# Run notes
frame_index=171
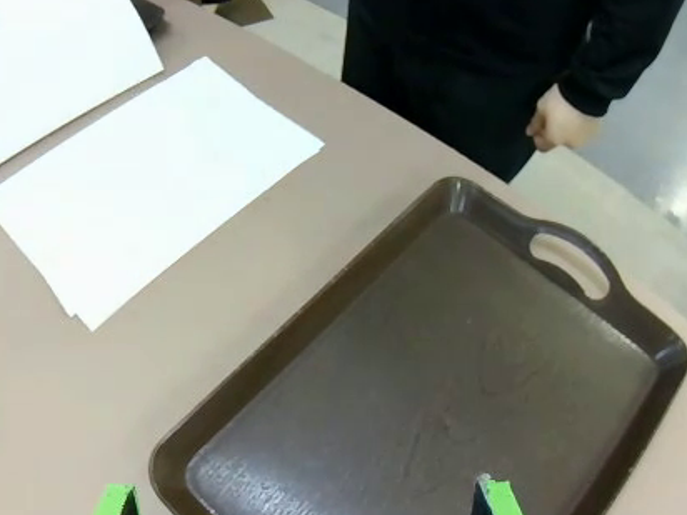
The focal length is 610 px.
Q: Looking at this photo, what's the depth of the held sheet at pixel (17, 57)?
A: approx. 55.4 cm
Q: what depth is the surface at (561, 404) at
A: approx. 44.3 cm
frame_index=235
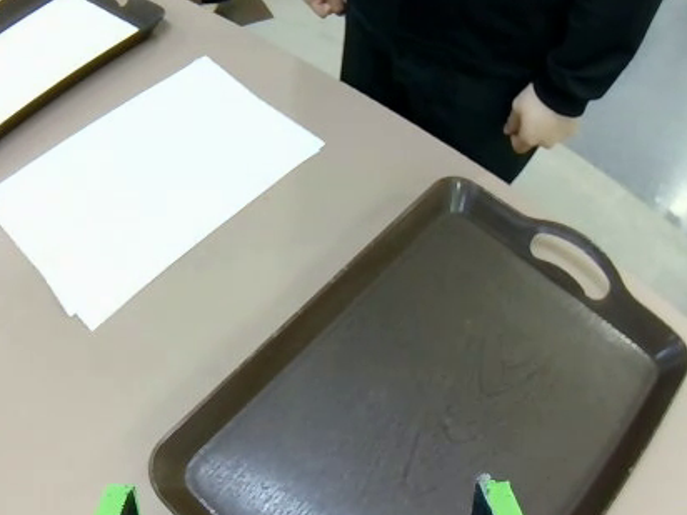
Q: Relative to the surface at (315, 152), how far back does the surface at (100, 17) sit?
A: approx. 10.6 cm
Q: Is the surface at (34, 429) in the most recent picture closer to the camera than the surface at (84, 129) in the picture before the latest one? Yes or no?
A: yes
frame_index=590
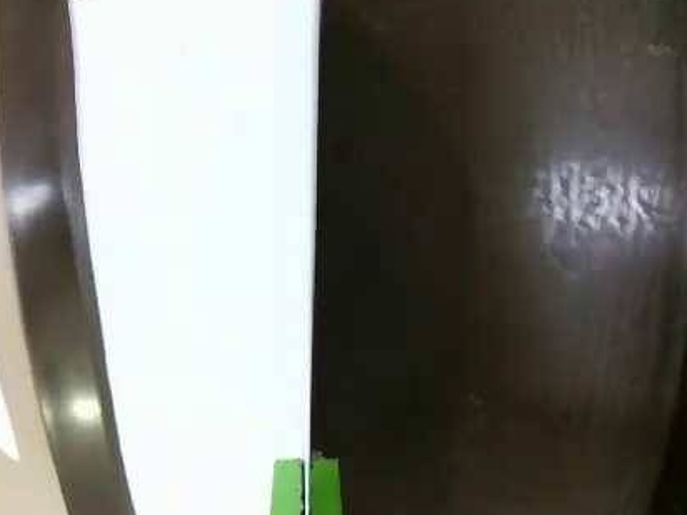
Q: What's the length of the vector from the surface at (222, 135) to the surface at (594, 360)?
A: approx. 13.1 cm
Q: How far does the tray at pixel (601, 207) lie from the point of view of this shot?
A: approx. 14.3 cm
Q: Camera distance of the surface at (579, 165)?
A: approx. 14.4 cm
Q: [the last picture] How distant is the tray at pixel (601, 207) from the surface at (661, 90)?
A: approx. 3.3 cm
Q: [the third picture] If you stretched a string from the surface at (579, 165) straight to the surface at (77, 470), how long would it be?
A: approx. 28.2 cm
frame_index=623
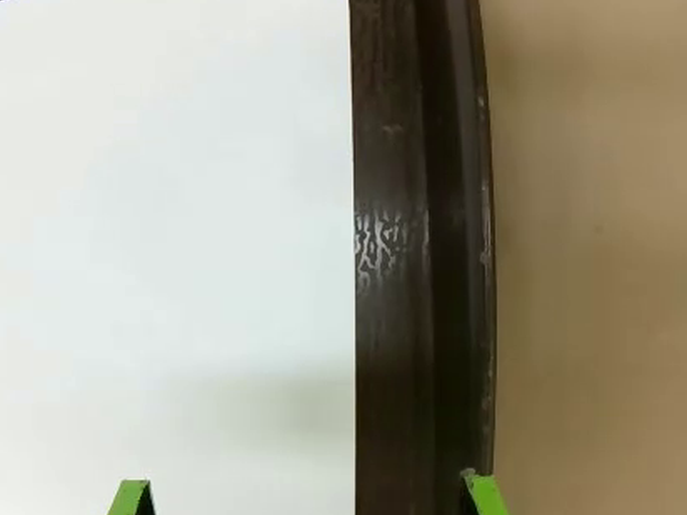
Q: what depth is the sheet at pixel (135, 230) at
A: approx. 21.2 cm
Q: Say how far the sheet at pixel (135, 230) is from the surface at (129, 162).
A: approx. 2.5 cm
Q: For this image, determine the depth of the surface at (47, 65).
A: approx. 21.2 cm
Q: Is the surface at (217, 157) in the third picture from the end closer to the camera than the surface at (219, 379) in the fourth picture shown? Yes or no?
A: no
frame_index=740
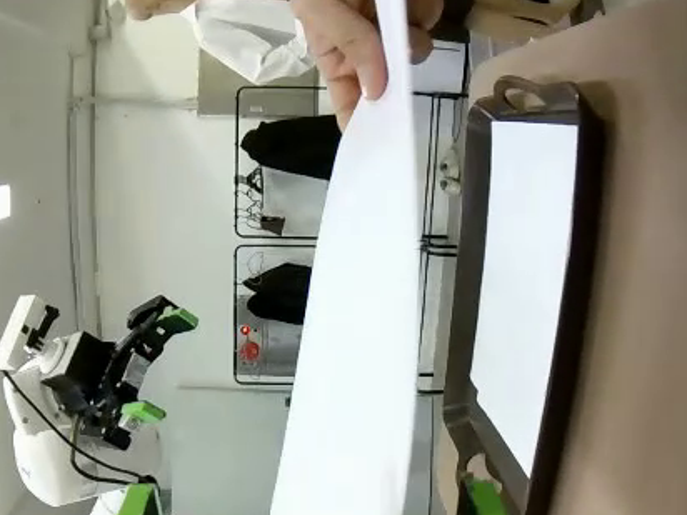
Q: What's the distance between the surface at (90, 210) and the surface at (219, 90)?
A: approx. 117.6 cm
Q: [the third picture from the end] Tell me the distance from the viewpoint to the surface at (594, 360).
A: approx. 15.2 cm
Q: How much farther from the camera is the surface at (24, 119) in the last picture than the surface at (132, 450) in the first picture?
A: 248.5 cm
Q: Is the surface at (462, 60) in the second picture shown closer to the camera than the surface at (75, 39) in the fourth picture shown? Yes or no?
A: no
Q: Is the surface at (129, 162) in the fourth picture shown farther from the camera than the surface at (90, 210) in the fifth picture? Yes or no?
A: no
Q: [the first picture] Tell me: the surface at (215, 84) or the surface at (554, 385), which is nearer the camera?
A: the surface at (554, 385)
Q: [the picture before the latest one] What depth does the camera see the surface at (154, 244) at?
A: approx. 21.1 cm
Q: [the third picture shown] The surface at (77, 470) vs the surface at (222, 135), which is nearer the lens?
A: the surface at (222, 135)
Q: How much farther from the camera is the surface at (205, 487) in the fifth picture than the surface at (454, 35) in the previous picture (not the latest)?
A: 416.6 cm
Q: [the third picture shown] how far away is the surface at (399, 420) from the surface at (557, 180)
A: approx. 9.7 cm
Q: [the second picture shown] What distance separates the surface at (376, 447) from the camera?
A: approx. 41.2 cm
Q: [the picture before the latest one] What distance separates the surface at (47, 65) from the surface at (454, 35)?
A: approx. 15.3 cm
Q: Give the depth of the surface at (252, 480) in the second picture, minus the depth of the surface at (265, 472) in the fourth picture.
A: 18.5 cm
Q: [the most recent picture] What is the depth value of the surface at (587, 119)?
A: approx. 34.3 cm
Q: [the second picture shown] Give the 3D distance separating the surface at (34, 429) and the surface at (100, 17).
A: approx. 49.2 cm
